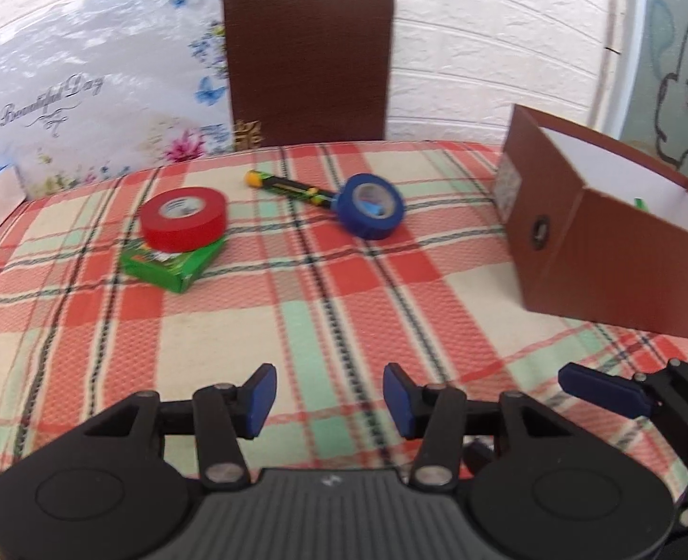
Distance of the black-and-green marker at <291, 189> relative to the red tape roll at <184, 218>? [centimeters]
Approximately 11.2 centimetres.

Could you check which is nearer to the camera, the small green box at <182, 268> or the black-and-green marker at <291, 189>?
The small green box, it seems.

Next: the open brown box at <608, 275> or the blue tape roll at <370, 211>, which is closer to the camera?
The open brown box is closest.

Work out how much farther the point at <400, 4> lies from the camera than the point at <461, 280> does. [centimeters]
That's about 10.9 centimetres.

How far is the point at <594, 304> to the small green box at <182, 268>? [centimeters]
Around 30.4 centimetres.

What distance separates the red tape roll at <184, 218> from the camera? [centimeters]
Close to 24.0 centimetres.

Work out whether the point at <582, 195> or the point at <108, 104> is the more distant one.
the point at <108, 104>

